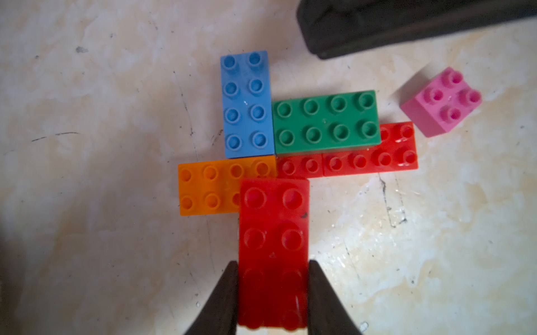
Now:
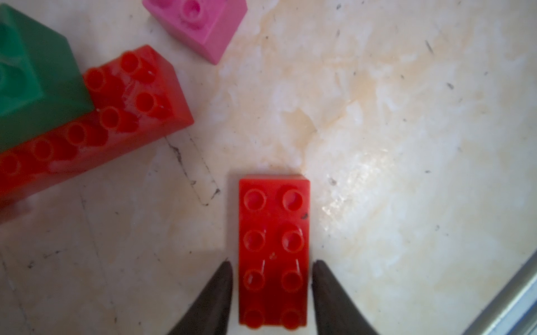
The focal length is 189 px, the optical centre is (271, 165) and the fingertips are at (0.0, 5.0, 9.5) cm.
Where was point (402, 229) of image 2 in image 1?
out of view
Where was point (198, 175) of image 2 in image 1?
[394, 204]
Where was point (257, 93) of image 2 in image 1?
[451, 164]
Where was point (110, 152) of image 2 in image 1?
[346, 171]
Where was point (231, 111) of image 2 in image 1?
[429, 170]
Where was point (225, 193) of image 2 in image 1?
[410, 223]
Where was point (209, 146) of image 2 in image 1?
[406, 188]
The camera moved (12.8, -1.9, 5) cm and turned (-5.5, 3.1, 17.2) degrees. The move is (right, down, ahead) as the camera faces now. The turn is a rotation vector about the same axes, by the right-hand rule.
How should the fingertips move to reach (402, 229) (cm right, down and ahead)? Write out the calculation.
Same point in image 1: out of view, so can't triangulate
Estimated depth ≈ 10.0 cm
Right of the camera ≈ 7.0 cm
Down from the camera ≈ 3.2 cm
From the fingertips = (right, down, depth) - fingertips = (7.0, 3.2, 10.0) - (0.0, 5.0, 9.5) = (7.0, -1.8, 0.5) cm
Is that point where the fingertips would close? no
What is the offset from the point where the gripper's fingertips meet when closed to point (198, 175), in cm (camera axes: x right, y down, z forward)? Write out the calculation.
Same point in image 1: (394, 204)
Lens distortion: small
Corrected for the turn = (394, 204) rotated by (5.5, -3.1, -17.2) degrees = (382, 150)
Parallax in x = 382 - 198 = 184 px
Pixels from centre = 382 - 271 = 111 px
Depth = (focal length × move right - pixels from centre × move ahead) / parallax = (189 × 12.8 - 111 × 5) / 184 = (2419.2 - 555) / 184 = 1864.2 / 184 = 10.1 cm
Right of the camera = (x - centre x) × depth / focal length = (198 - 271) × 10.1 / 189 = -3.9 cm
Down from the camera = (y - centre y) × depth / focal length = (175 - 165) × 10.1 / 189 = 0.5 cm
From the fingertips = (right, down, depth) - fingertips = (-3.9, 0.5, 10.1) - (0.0, 5.0, 9.5) = (-3.9, -4.5, 0.6) cm
Is that point where the fingertips would close? no
